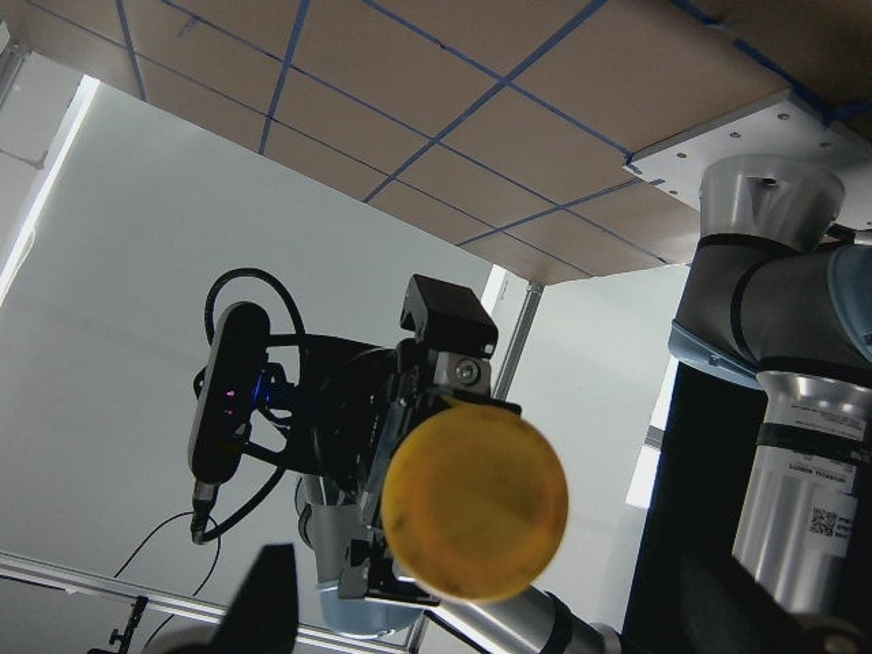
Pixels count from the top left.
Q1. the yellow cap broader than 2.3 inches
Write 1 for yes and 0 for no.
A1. 0

